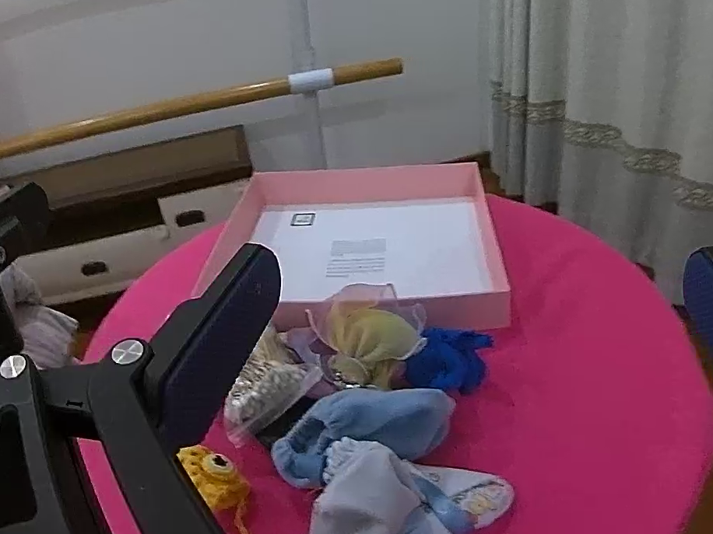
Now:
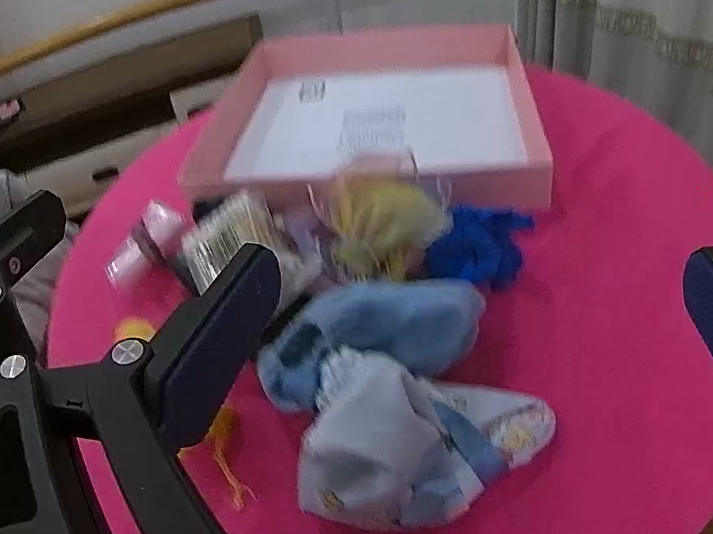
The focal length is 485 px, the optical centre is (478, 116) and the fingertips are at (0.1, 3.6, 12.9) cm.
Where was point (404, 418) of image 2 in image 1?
[393, 486]
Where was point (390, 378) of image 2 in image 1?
[381, 456]
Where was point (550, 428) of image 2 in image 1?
[508, 498]
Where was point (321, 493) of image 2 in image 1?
out of view
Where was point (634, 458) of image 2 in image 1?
[581, 520]
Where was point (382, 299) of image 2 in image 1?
[371, 402]
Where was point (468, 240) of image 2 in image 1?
[440, 356]
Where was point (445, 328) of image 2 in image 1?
[422, 424]
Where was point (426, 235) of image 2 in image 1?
[406, 351]
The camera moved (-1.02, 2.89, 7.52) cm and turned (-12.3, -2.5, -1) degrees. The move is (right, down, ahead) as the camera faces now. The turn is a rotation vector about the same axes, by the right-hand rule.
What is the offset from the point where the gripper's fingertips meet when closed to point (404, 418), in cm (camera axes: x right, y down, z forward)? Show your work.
In image 1: (393, 486)
Lens distortion: too large to triangulate
Estimated depth ~ 16.9 cm
Right of the camera ~ -3.0 cm
Down from the camera ~ 12.4 cm
Offset = (right, down, depth) - fingertips = (-3.0, 12.4, 16.9) - (0.1, 3.6, 12.9) = (-3.1, 8.8, 4.0) cm
Between the fingers? no
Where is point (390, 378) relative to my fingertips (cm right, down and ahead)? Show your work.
In image 1: (381, 456)
Lens distortion: too large to triangulate
Estimated depth ~ 17.8 cm
Right of the camera ~ -3.7 cm
Down from the camera ~ 10.9 cm
Offset = (right, down, depth) - fingertips = (-3.7, 10.9, 17.8) - (0.1, 3.6, 12.9) = (-3.8, 7.3, 4.9) cm
Between the fingers? no
